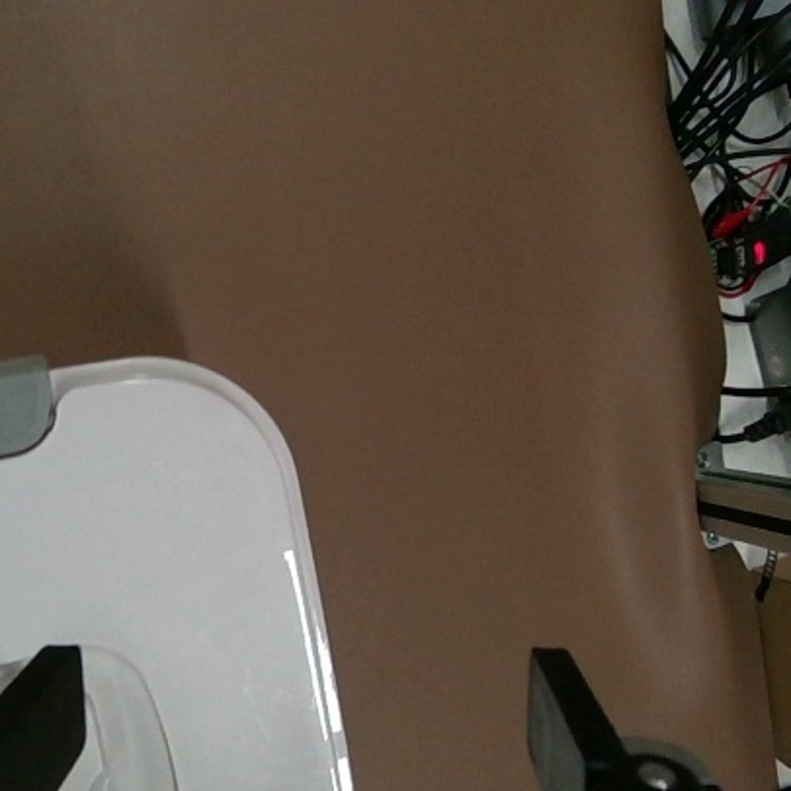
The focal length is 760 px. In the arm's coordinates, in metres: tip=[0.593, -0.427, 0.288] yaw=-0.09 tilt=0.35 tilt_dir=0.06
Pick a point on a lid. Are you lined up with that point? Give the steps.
Lid: at (141, 540)
Spot straight below the gripper: (207, 553)
Offset right in the picture ≈ -0.025 m
Offset up in the picture ≈ 0.007 m
Picture right, in the arm's axes = (cos(yaw), sin(yaw)) = (cos(-0.09), sin(-0.09)) = (0.996, -0.090)
Picture up, in the arm's axes = (-sin(yaw), cos(yaw)) = (0.090, 0.996)
Move = offset right × picture right + offset up × picture up = -0.025 × (0.996, -0.090) + 0.007 × (0.090, 0.996) = (-0.024, 0.009) m
Target = tip + move = (0.593, -0.427) + (-0.024, 0.009) = (0.569, -0.418) m
Distance to move = √((-0.024)² + 0.009²) = 0.026 m
Lined up (within 0.02 m)? 0.026 ≥ 0.02, so no
